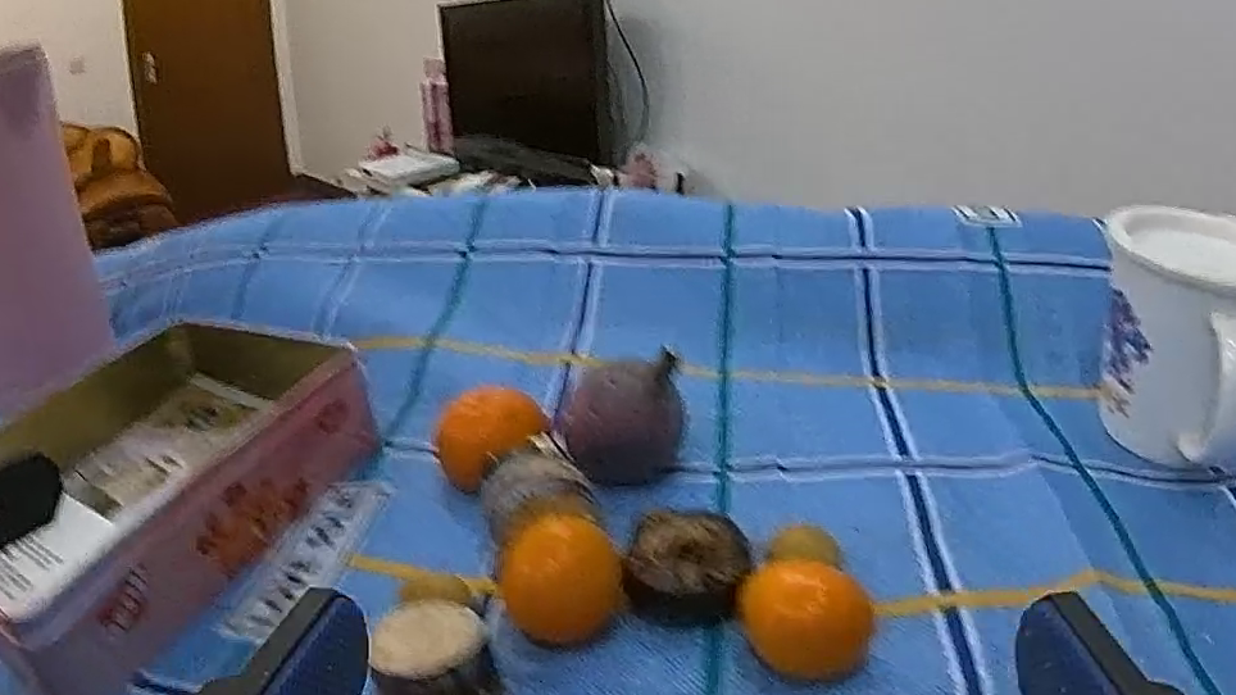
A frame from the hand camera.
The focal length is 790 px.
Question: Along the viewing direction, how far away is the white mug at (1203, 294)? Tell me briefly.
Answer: The z-distance from the camera to the white mug at (1203, 294) is 266 mm.

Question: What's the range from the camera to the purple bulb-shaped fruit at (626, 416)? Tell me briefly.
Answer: The estimated depth of the purple bulb-shaped fruit at (626, 416) from the camera is 298 mm.

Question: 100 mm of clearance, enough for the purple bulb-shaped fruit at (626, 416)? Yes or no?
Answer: yes

